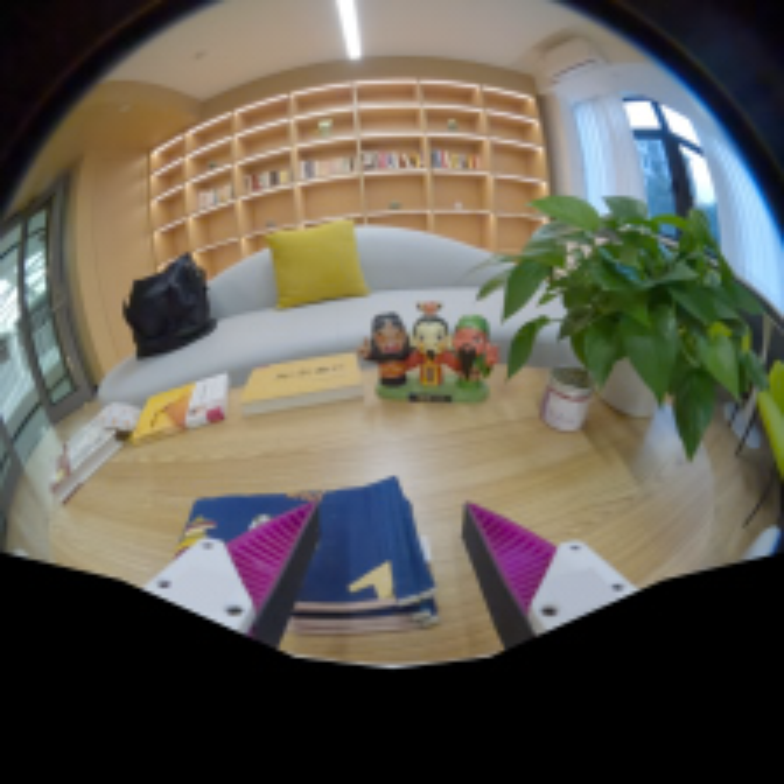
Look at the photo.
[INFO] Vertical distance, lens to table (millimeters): 258
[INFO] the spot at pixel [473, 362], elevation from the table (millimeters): 59
